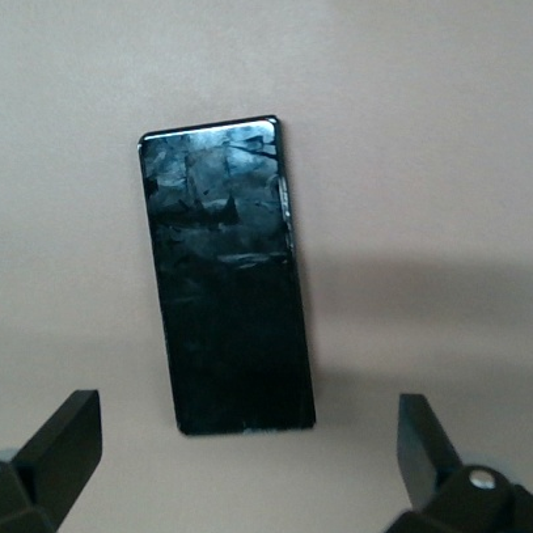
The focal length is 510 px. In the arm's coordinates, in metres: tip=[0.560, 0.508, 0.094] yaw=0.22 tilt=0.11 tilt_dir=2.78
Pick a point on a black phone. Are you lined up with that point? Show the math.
Black phone: pixel (215, 180)
Where the gripper would land: (280, 330)
Offset right in the image ≈ -0.031 m
Offset up in the image ≈ 0.075 m
Image right, in the arm's axes = (cos(yaw), sin(yaw)) = (cos(0.22), sin(0.22)) = (0.976, 0.218)
Image up, in the arm's axes = (-sin(yaw), cos(yaw)) = (-0.218, 0.976)
Move = offset right × image right + offset up × image up = -0.031 × (0.976, 0.218) + 0.075 × (-0.218, 0.976) = (-0.047, 0.066) m
Goal = tip + move = (0.560, 0.508) + (-0.047, 0.066) = (0.513, 0.574) m
Length of the move = √((-0.047)² + 0.066²) = 0.081 m
Lined up (within 0.02 m)? 0.081 ≥ 0.02, so no
